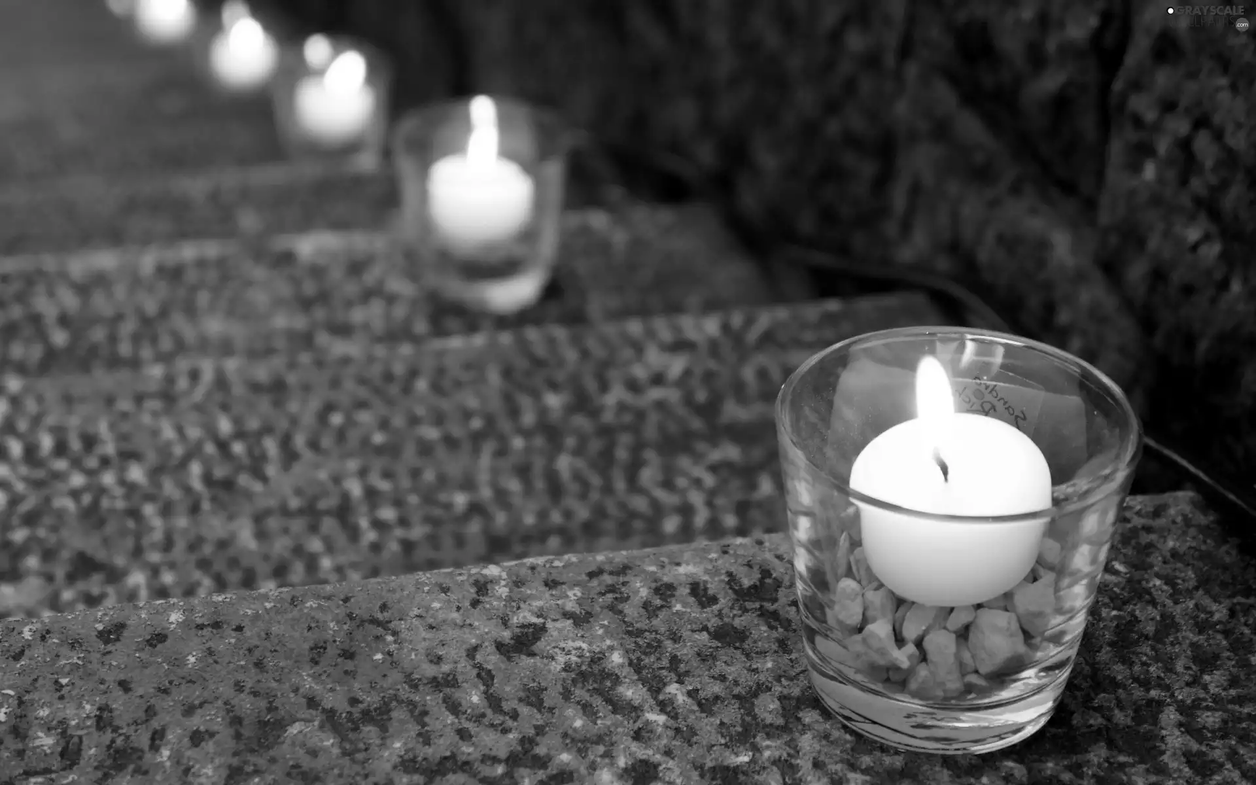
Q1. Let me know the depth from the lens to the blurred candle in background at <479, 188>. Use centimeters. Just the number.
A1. 76.7

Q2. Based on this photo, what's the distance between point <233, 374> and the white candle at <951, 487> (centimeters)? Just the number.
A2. 28.5

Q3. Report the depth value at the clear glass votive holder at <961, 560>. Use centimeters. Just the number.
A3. 41.7

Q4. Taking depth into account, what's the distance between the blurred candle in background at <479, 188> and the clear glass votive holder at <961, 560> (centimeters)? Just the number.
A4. 39.3

